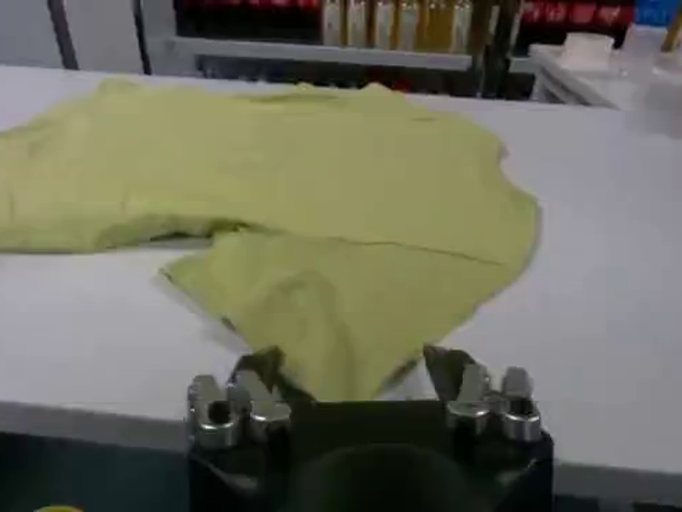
Comparing how far the spot at (481, 260) and the spot at (454, 192) are from the camera, the nearer is the spot at (481, 260).
How much farther the spot at (538, 70) is than the spot at (372, 241) from the camera: 83.7 cm.
Along the camera's viewing axis, the spot at (306, 361) is 23.7 cm out.
Measured from the camera, the spot at (642, 24) is 81.8 cm away.
The spot at (124, 142) is at a depth of 47.4 cm.
The straight-line distance between the spot at (642, 24) and the spot at (481, 260) is 78.5 cm.
A string stretched from the spot at (306, 361) to the spot at (538, 70) would measure 119.7 cm.
